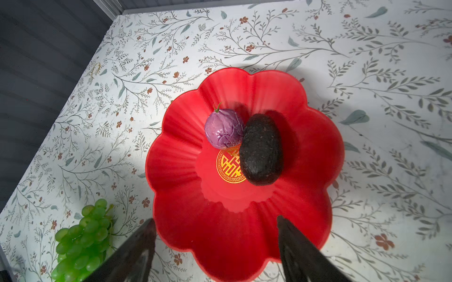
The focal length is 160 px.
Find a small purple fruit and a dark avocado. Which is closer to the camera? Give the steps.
Small purple fruit: at (223, 129), depth: about 21.5 cm
Dark avocado: at (261, 148), depth: about 18.6 cm
Comparison: 18.6 < 21.5
Answer: dark avocado
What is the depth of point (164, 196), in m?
0.229
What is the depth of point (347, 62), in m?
0.233
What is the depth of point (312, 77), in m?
0.245
